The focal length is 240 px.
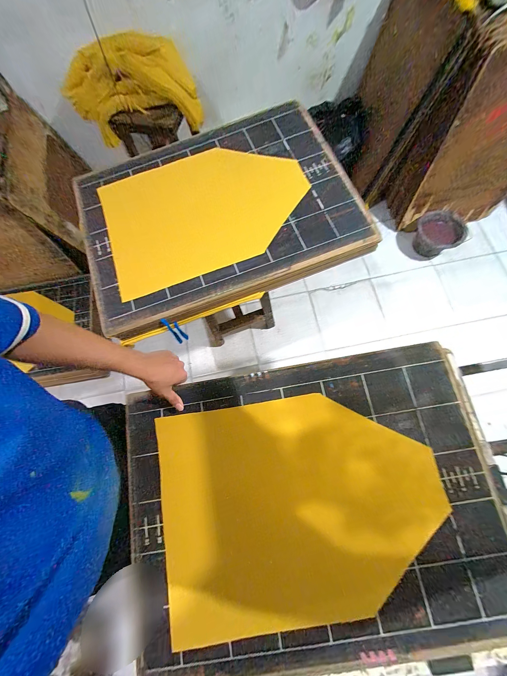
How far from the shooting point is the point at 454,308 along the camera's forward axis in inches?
60.98

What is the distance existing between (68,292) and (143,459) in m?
1.29

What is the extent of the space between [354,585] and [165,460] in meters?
0.47

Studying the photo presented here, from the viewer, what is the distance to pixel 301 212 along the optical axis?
2.373 feet

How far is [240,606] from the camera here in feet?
1.47

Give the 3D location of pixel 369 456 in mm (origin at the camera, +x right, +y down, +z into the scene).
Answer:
(260, 271, 523)

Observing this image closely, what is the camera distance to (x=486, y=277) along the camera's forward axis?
1591mm

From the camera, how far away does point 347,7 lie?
5.331 ft

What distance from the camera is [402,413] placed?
0.55m

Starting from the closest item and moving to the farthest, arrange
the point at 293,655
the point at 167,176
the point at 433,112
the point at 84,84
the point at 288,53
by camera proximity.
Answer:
the point at 293,655 → the point at 167,176 → the point at 84,84 → the point at 433,112 → the point at 288,53

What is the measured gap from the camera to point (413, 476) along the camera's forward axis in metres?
0.51

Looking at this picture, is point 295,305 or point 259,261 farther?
point 295,305

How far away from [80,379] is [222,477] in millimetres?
1179

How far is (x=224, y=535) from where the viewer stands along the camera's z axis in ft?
1.65

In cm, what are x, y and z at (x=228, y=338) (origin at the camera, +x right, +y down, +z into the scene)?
(-16.1, 1.6, 145.9)

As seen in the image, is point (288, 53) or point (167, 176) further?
point (288, 53)

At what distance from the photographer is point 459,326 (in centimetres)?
148.0

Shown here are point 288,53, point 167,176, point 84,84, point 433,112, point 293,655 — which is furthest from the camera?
point 288,53

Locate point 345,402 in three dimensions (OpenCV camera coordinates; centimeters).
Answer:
(21.7, 15.8, 56.1)

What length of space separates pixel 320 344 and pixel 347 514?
97.8 cm

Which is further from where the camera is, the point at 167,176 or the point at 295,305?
the point at 295,305

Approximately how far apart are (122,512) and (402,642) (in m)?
0.62

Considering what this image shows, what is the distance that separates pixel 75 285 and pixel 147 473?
4.351ft
